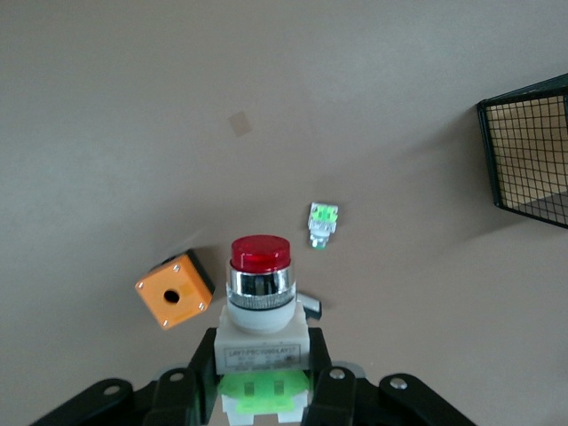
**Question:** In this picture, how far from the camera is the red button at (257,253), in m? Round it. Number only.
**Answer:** 0.13

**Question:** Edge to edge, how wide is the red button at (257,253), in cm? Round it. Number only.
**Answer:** 2

